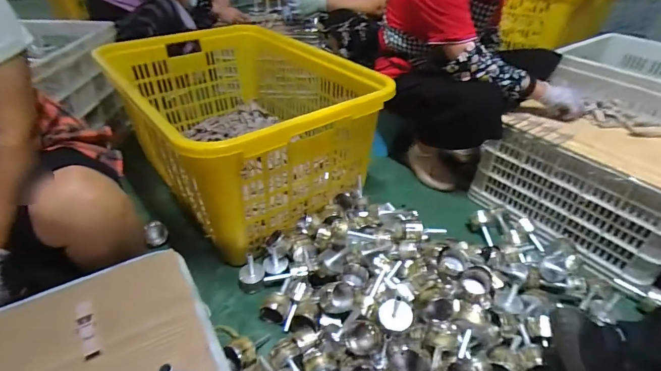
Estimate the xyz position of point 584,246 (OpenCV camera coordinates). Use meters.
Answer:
(0.681, 0.164, 0.975)

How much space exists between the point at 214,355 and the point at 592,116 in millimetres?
1162

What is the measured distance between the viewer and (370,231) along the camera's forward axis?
0.916m

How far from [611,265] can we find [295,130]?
882 mm

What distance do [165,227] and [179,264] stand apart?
1.763ft

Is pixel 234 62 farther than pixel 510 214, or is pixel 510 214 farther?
pixel 234 62

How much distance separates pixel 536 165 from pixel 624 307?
410 mm

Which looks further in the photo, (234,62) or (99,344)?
(234,62)

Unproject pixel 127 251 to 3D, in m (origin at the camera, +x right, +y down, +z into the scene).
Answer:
(-0.352, 0.115, 0.631)

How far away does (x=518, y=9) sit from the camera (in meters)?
1.720

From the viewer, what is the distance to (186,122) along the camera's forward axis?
4.603 feet

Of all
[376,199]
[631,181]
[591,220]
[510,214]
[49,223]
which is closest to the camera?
[49,223]

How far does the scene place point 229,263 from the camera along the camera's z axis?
95.3 centimetres

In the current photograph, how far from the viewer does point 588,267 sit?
980 millimetres

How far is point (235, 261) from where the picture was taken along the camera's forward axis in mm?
955

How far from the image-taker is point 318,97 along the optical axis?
1.265 m

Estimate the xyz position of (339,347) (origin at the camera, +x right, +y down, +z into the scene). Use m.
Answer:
(0.017, 0.315, 0.707)

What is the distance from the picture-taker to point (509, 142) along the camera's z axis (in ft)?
3.440

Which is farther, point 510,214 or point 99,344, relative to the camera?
point 510,214

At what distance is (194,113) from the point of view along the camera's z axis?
1424 millimetres

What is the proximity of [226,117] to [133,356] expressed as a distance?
112.9cm

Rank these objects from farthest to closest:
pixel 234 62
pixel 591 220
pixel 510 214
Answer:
pixel 234 62 → pixel 510 214 → pixel 591 220

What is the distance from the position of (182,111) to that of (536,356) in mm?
1331
